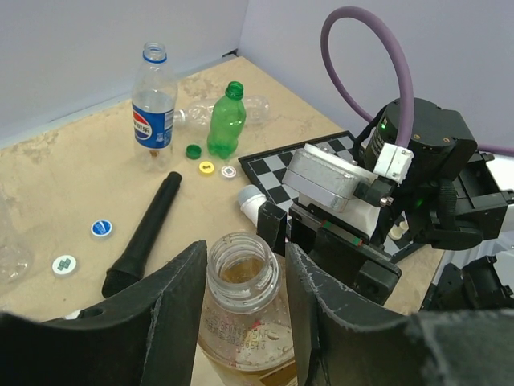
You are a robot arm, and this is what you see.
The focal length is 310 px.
Provide the 3D position vector of the blue label in the camera's frame, axes x forward, y left, z up, in millimeters. Answer: (482, 167, 105)
pos of the black microphone relative to cam, x forward, y left, z up, in millimeters Answer: (461, 172, -56)
Suppose the camera sits at the origin with axes x forward, y left, z up. Where, in millimeters, is the capped green bottle? Answer: (553, 64, 131)
